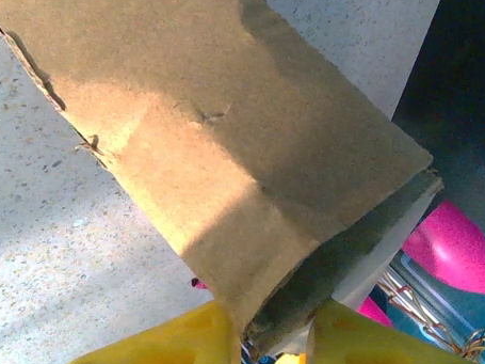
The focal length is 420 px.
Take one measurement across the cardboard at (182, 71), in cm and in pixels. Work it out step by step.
True span ~ 4.9 cm
Endpoints: (91, 147), (265, 3)
Span in the image = sqrt((265 - 91)**2 + (147 - 3)**2) = 226 px
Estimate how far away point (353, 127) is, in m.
0.080
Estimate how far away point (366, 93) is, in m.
0.483
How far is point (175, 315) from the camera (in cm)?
56.2
